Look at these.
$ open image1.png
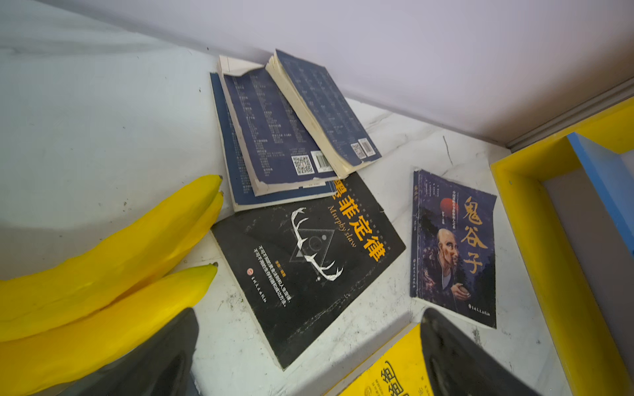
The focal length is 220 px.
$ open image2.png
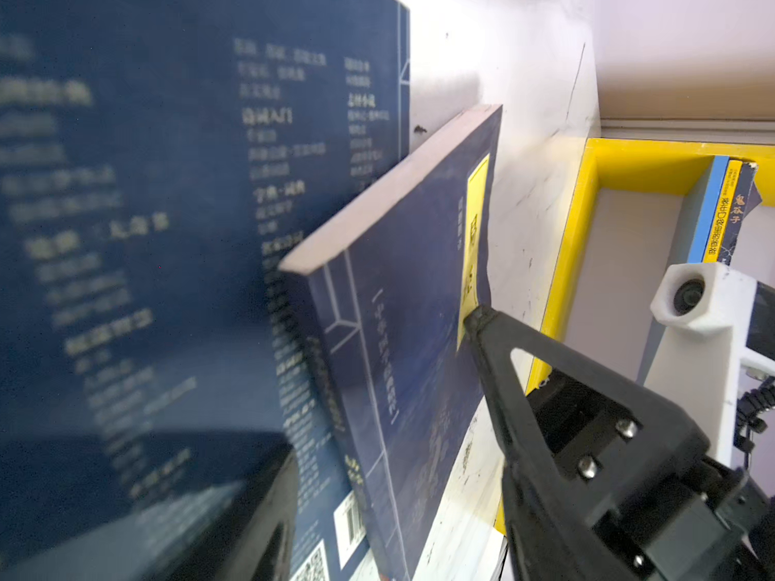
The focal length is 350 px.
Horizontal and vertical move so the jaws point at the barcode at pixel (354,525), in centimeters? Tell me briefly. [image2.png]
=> Jog 1.8 cm left and 5.2 cm down.
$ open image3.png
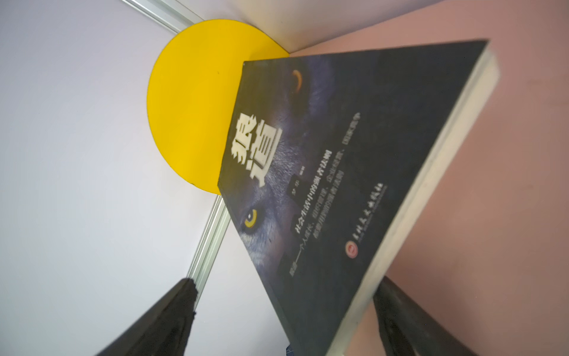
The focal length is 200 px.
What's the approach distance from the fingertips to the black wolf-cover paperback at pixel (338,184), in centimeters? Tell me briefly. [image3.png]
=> Something like 1.7 cm.
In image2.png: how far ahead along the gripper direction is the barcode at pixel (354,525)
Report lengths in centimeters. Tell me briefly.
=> About 1.5 cm along the axis.
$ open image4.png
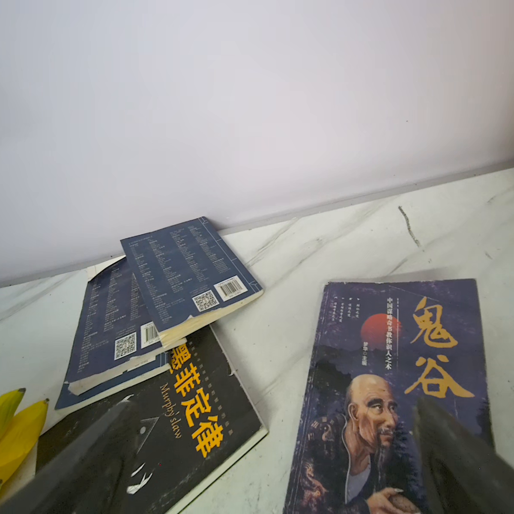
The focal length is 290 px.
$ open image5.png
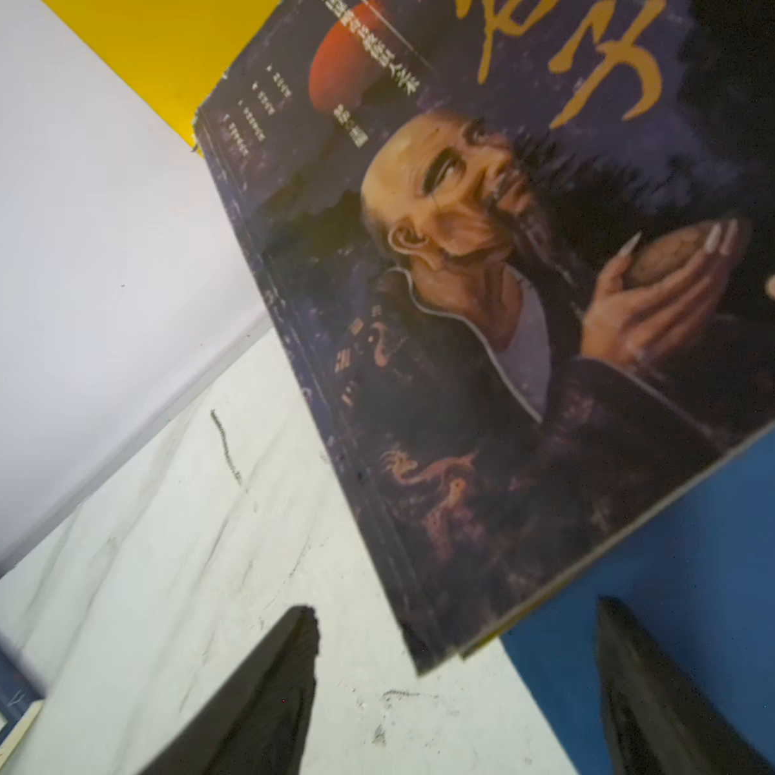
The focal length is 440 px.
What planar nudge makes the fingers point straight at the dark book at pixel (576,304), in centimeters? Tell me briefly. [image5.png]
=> Go 2.7 cm right and 5.9 cm up.
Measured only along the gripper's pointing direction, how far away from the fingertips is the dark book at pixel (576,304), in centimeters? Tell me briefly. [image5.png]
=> Estimated 2.5 cm.
